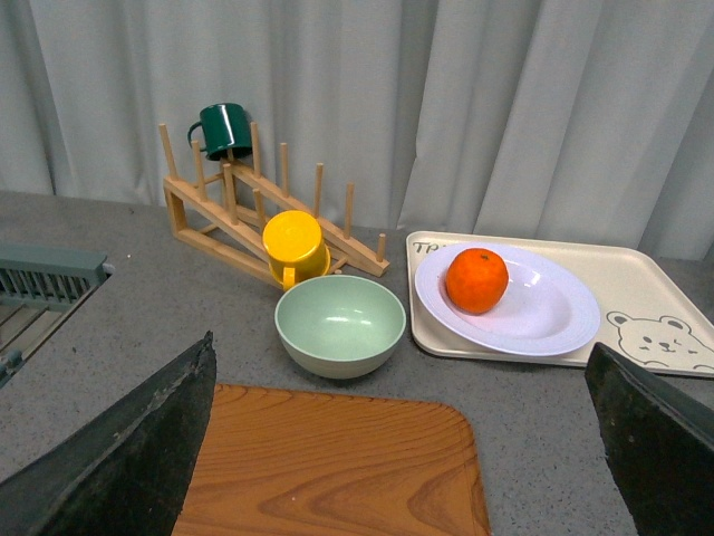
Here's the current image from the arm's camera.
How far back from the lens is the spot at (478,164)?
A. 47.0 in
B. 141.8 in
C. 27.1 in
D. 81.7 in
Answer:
C
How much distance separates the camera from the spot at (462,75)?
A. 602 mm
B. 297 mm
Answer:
A
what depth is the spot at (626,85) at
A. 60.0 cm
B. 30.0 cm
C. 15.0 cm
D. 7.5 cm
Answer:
A
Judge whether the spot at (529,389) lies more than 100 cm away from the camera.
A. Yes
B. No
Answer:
B
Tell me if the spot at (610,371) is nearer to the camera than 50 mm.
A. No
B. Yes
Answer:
A
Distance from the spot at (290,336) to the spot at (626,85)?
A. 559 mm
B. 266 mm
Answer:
A
